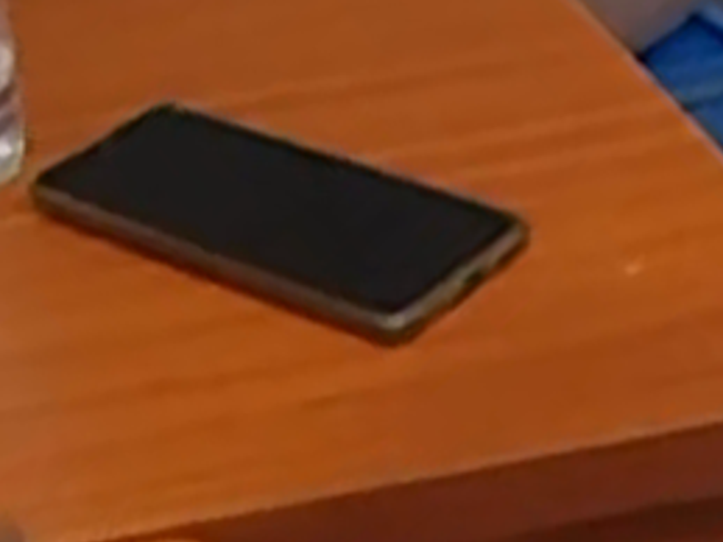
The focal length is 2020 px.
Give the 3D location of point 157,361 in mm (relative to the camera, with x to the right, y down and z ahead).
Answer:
(-63, 29, 633)

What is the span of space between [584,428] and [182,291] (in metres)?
0.142

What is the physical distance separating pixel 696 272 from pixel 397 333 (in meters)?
0.098

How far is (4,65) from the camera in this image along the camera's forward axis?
73.9 centimetres

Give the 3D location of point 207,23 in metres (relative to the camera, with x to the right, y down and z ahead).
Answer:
(-0.062, -0.100, 0.818)

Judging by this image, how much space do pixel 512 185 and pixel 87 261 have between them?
151 mm

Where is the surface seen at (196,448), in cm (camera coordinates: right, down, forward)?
(-4.8, 5.2, 59.5)

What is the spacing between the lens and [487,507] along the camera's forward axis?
1.934ft

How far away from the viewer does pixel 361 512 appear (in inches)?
22.65

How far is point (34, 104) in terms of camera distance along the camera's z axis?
0.741 meters

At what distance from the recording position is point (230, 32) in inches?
32.14

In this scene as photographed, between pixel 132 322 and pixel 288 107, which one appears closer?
pixel 132 322

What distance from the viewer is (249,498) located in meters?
0.575

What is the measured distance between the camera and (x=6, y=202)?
0.720 meters

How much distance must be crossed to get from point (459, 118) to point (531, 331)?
145 millimetres

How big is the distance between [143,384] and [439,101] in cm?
20.8

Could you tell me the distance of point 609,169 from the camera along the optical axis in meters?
0.720

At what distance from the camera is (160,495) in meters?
0.576

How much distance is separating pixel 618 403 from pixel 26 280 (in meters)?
0.201
